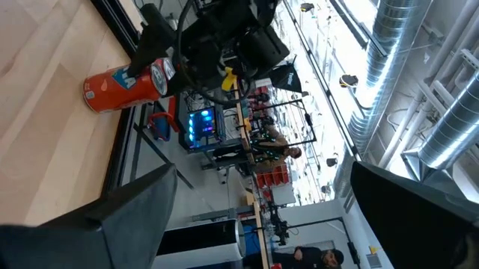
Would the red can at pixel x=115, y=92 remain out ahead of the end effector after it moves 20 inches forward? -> no
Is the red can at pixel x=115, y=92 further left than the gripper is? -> yes
